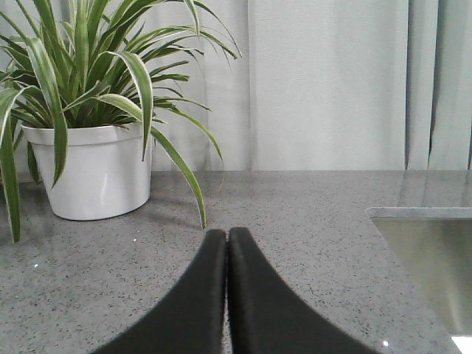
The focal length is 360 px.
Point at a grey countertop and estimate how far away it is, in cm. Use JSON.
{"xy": [310, 220], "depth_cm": 48.4}
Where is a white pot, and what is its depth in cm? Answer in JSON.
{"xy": [88, 172], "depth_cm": 47.7}
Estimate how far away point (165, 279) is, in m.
0.36
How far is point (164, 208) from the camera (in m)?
0.54
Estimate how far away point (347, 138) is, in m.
0.67
